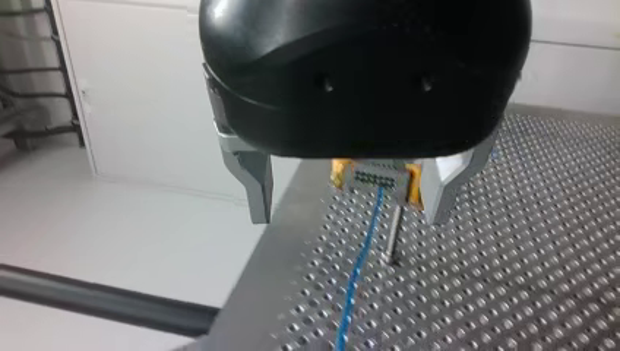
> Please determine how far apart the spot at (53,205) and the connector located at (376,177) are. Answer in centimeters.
They're about 167.5 cm apart.
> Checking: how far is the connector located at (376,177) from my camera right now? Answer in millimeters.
It's roughly 302 mm from the lens.
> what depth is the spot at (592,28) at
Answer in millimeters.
The camera is 1156 mm from the spot at (592,28).
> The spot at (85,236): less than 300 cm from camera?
Yes.
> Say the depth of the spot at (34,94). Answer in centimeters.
About 185.6 cm from the camera.
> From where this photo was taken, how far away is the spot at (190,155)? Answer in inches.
It's roughly 64.9 in from the lens.
